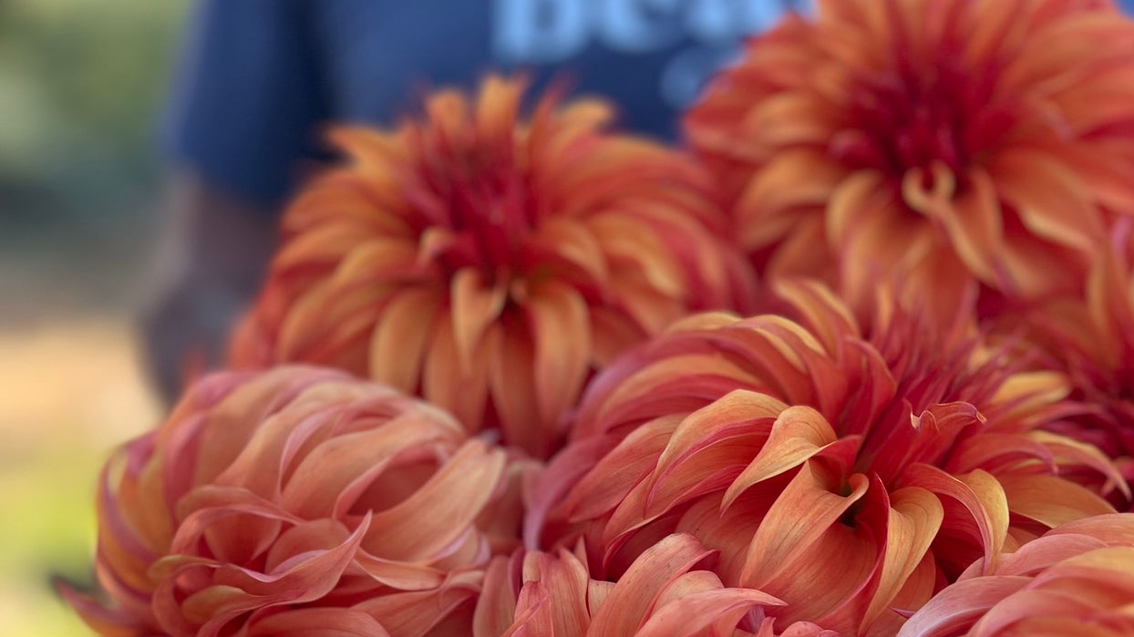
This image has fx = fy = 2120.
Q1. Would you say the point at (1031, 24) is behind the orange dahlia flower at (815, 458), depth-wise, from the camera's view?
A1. yes

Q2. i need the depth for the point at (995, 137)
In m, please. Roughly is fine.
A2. 0.79

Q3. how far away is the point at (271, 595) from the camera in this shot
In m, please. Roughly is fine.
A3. 0.69

